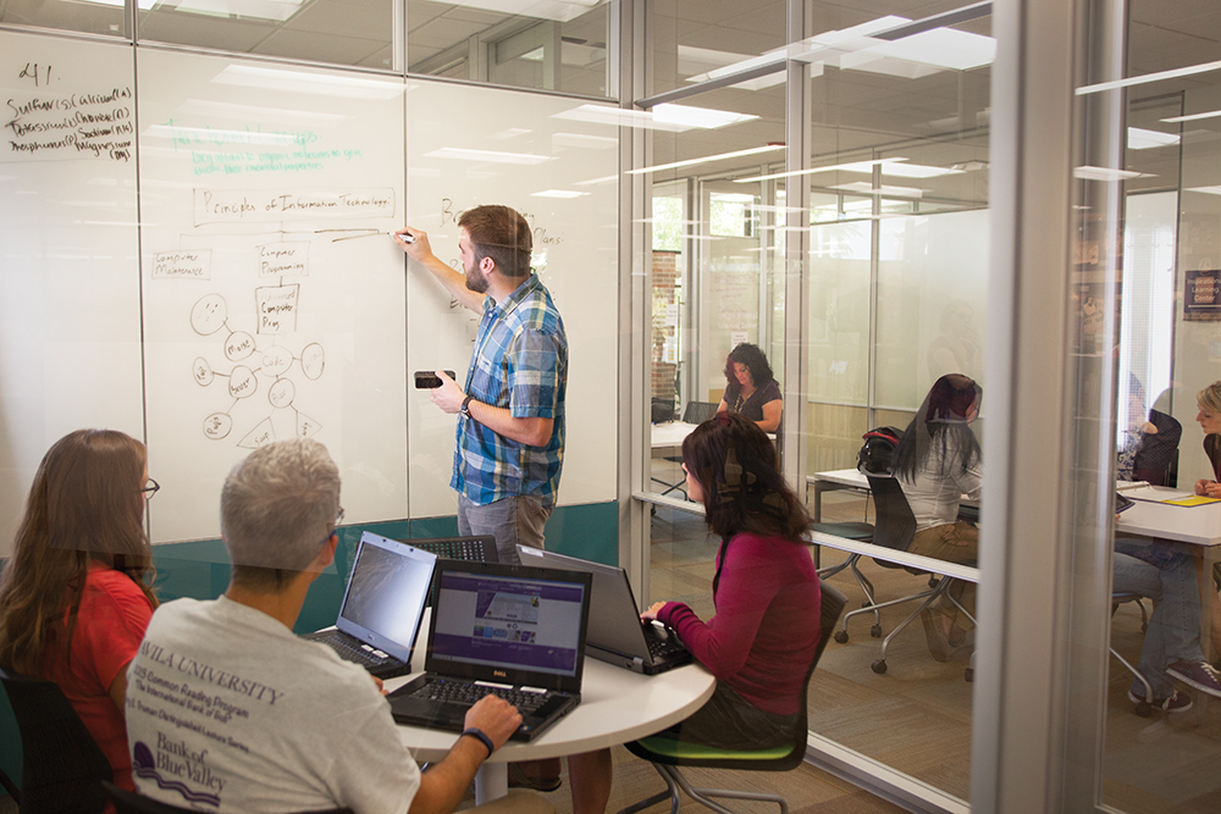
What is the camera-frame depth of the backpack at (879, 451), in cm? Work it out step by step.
Opposite edges: (881, 426), (881, 474)
Actual size across the view ~ 16.5 cm
Size in the image = 474 - 426 = 48 px
Focal length ~ 920 px
Distance from the camera = focal length * actual size / size in the image = 920 * 16.5 / 48 = 316.2 cm
